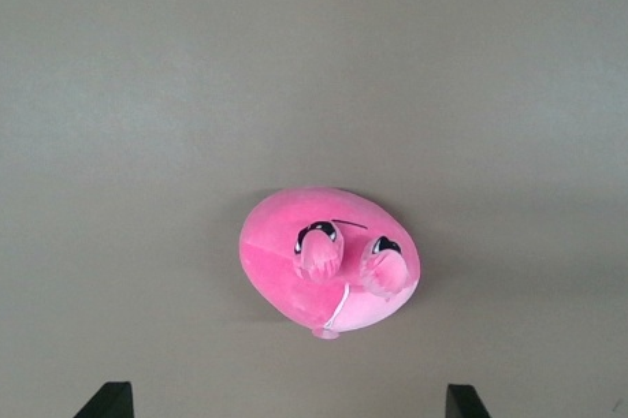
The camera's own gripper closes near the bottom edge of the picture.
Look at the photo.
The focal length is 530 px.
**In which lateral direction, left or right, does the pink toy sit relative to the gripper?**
right

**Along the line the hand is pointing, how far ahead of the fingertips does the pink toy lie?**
11.8 in

